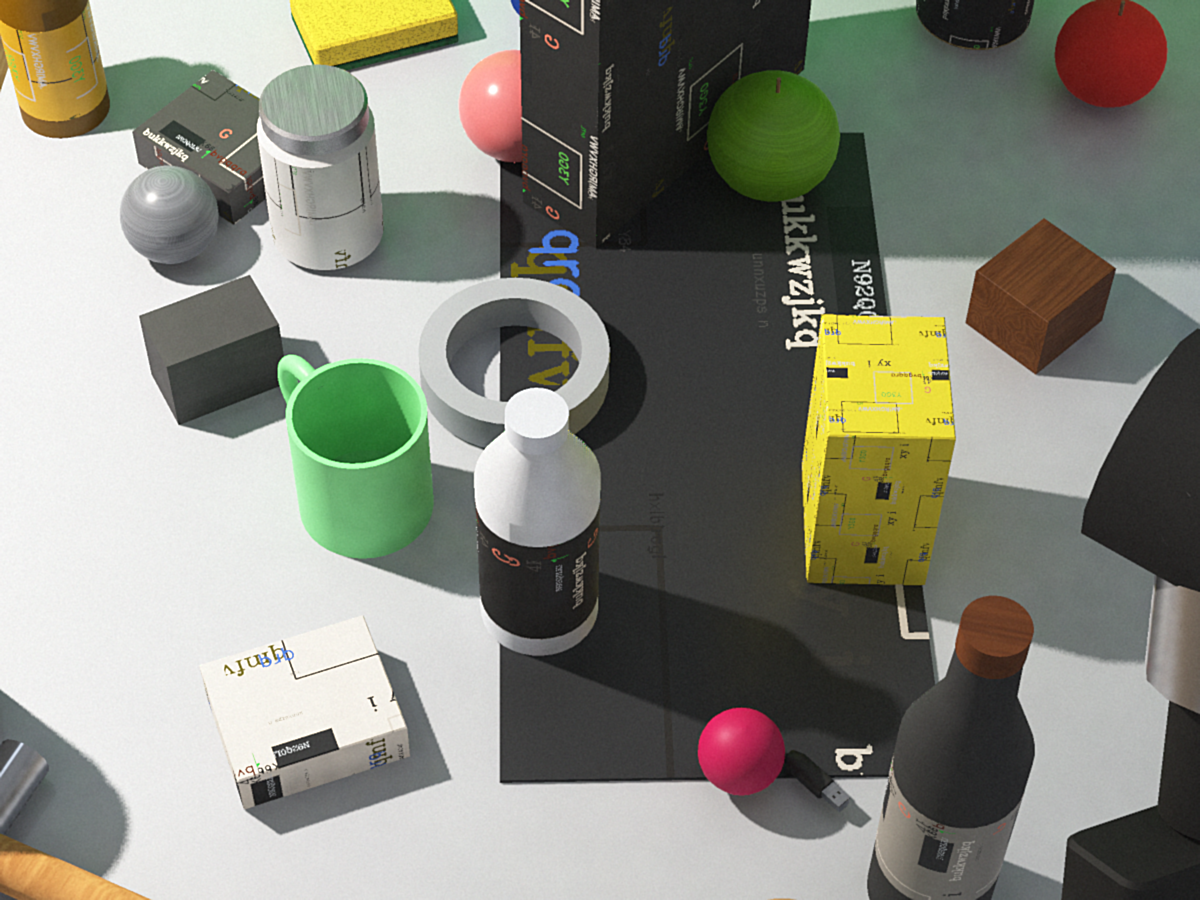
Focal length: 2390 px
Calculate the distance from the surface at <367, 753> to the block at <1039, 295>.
18.0 inches

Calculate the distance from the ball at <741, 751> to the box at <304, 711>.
8.5 inches

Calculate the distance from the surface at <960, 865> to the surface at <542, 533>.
9.9 inches

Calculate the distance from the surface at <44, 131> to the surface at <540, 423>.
19.5 inches

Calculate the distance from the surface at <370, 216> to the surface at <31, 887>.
17.5 inches

